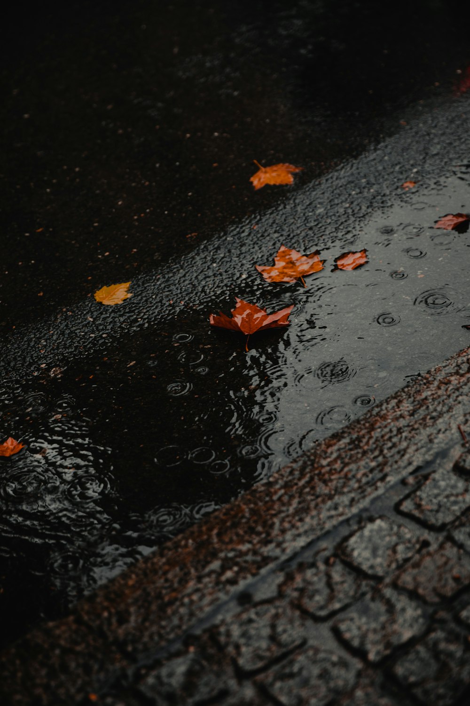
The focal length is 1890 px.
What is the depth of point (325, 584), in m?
3.097
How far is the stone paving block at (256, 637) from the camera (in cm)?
306.4
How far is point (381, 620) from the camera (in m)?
3.057
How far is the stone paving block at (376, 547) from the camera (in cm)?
313.0
